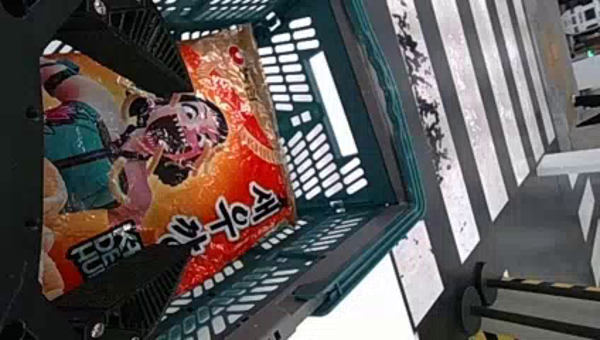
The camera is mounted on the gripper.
Q: Say the depth of point (572, 316).
1. 4.9 feet
2. 7.1 feet
3. 3.5 feet
A: 2
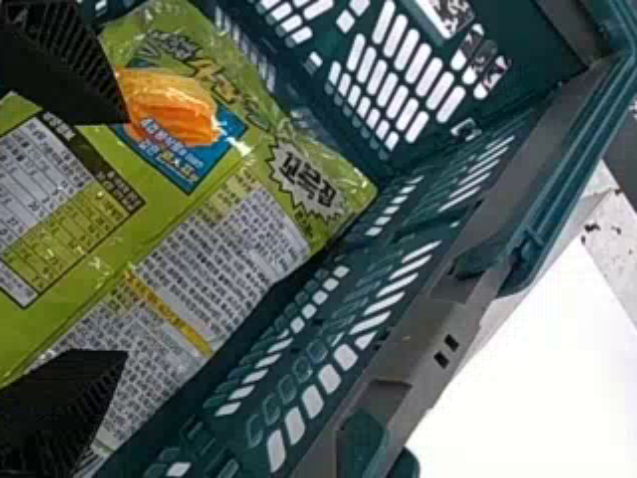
Q: Say the depth of point (524, 146).
1. 1.2 feet
2. 0.6 feet
A: 2
